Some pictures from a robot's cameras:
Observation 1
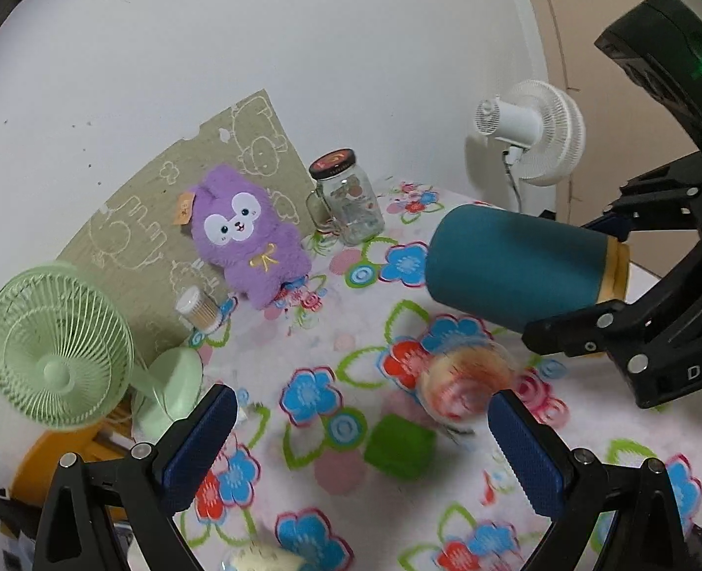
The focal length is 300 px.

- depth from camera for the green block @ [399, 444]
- 25.5 centimeters
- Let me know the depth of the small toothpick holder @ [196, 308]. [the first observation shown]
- 45.2 centimeters
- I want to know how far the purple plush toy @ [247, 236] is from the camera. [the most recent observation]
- 41.8 centimeters
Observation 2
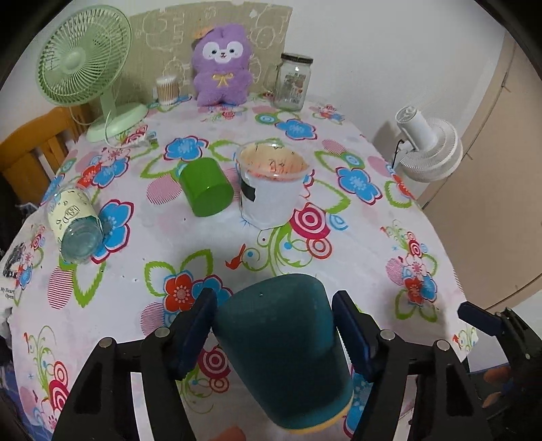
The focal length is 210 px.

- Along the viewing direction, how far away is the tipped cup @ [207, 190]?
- 19.7 centimeters
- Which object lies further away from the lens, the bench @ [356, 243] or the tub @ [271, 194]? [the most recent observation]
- the bench
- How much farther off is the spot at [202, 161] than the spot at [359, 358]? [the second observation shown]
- 13.8 centimeters
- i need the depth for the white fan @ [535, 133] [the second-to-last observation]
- 56.5 centimeters
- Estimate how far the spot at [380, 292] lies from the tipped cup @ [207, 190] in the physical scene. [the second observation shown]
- 21.7 centimeters
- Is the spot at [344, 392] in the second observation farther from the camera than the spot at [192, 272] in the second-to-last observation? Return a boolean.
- false
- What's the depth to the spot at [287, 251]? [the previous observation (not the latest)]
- 45.2 centimeters
